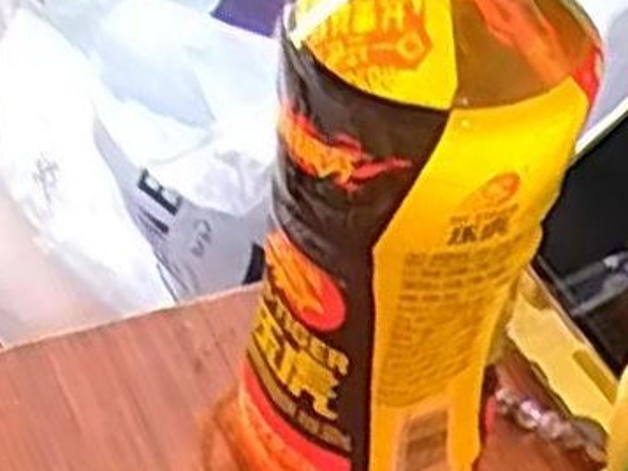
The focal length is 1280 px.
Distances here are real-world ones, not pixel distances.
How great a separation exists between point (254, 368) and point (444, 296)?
7.6cm

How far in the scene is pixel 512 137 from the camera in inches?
10.52

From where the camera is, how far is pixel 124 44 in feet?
2.23

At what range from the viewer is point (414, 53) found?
335 mm

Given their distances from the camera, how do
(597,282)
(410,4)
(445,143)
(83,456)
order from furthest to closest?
(597,282), (83,456), (410,4), (445,143)

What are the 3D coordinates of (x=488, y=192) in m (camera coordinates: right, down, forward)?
(0.036, -0.009, 0.276)

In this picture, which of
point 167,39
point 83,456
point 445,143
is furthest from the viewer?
point 167,39

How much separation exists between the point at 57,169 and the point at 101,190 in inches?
1.18

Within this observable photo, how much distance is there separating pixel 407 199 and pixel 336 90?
0.03 meters

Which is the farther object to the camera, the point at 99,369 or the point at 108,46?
the point at 108,46

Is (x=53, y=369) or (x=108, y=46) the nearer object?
(x=53, y=369)

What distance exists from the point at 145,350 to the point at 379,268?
5.14 inches

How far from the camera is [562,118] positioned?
10.79 inches

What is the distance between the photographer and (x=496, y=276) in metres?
0.30

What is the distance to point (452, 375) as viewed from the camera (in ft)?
1.08

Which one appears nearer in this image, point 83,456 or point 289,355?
point 289,355

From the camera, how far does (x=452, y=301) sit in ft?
0.99

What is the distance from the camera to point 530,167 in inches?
10.89

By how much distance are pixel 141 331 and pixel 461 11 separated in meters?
0.15

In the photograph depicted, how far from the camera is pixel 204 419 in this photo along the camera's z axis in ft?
1.27

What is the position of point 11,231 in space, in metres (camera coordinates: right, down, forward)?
(-0.111, -0.001, 0.464)

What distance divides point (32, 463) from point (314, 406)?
0.09m

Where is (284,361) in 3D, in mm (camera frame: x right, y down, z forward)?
(-8, 33, 339)
